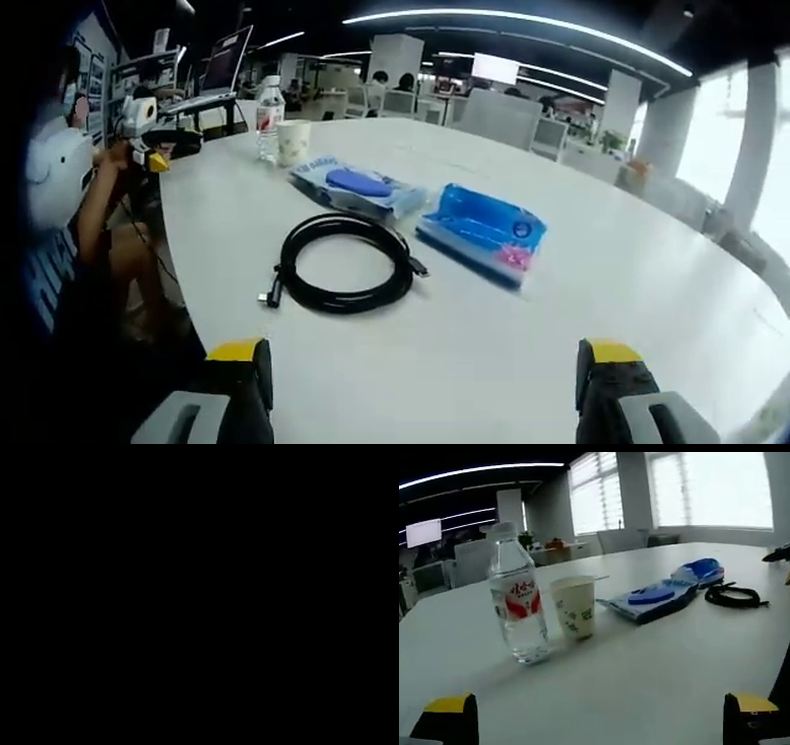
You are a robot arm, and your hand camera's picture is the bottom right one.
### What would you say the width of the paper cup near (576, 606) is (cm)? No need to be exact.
5 cm, roughly.

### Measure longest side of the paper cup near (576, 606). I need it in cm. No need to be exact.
10 cm, roughly.

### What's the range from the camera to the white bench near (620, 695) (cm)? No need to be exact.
About 19 cm from the camera.

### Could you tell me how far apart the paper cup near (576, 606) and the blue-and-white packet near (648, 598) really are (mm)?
About 161 mm, straight-line.

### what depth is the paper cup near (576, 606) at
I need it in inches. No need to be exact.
It's roughly 12 in from the lens.

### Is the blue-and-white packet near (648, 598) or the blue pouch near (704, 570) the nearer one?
Closer: the blue-and-white packet

